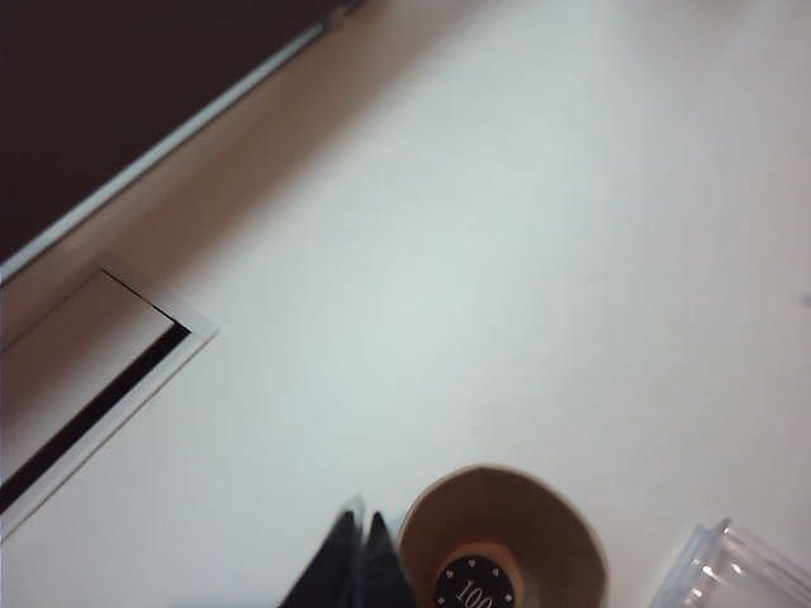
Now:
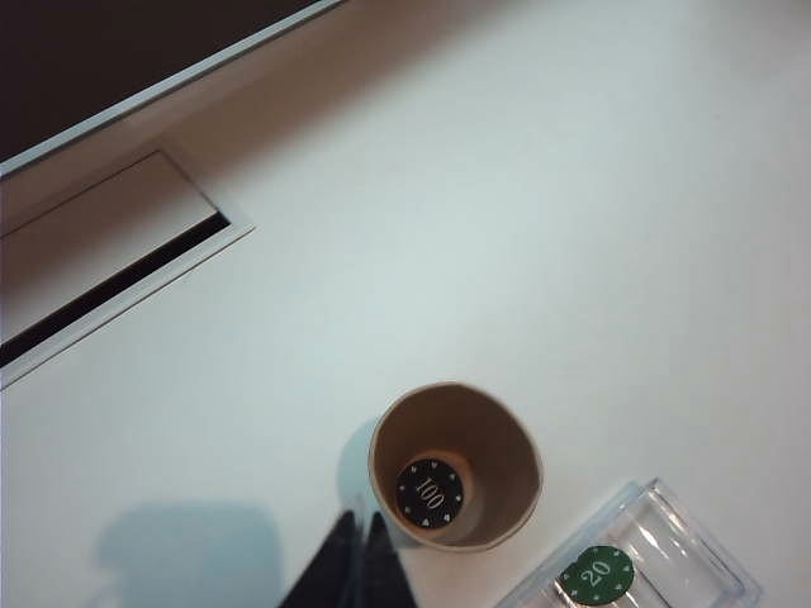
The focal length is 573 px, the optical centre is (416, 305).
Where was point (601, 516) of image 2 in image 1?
[674, 578]
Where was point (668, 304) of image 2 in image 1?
[680, 319]
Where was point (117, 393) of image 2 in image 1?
[90, 555]
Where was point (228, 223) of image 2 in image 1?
[188, 332]
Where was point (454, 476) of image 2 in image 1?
[498, 572]
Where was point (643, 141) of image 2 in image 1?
[606, 156]
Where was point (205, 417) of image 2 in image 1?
[196, 562]
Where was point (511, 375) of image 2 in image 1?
[532, 434]
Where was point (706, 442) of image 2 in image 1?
[765, 463]
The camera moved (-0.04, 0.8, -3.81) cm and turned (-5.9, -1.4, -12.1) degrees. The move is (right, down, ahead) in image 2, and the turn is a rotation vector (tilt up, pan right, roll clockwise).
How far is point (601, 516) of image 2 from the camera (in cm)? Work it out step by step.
Same point in image 1: (674, 578)
Lens distortion: small
Without the rotation = (674, 578) rotated by (5.9, 1.4, 12.1) degrees = (624, 558)
Shift in y = 558 - 516 = 42 px
Pixels from centre = 558 - 305 = 253 px
Depth = (focal length · move down - pixels from centre · move ahead) / shift = (573 · 0.8 - 253 · (-3.81)) / 42 = (458.4 - (-963.93)) / 42 = 1422.33 / 42 = 33.9 cm
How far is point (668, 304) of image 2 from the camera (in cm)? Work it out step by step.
Same point in image 1: (680, 319)
Lens distortion: small
Without the rotation = (680, 319) rotated by (5.9, 1.4, 12.1) degrees = (694, 317)
Shift in x = 694 - 668 = 26 px
Pixels from centre = 694 - 416 = 278 px
Depth = (focal length · move right - pixels from centre · move ahead) / shift = (573 · (-0.04) - 278 · (-3.81)) / 26 = (-22.92 - (-1059.18)) / 26 = 1036.26 / 26 = 39.9 cm
